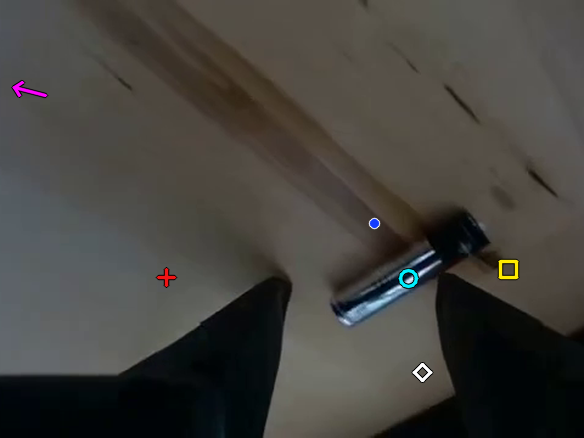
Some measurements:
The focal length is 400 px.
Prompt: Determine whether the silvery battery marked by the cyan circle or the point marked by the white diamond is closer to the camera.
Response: silvery battery marked by the cyan circle

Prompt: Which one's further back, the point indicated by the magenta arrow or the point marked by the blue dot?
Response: point marked by the blue dot

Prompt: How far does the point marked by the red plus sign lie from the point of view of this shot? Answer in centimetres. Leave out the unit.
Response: 10.2

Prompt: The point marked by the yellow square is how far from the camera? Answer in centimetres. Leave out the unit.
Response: 10.8

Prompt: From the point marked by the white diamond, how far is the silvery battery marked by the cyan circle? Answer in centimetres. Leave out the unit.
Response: 5.3

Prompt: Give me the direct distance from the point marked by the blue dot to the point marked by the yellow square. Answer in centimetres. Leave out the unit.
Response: 4.5

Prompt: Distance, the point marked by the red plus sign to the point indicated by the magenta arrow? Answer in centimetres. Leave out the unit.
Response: 5.1

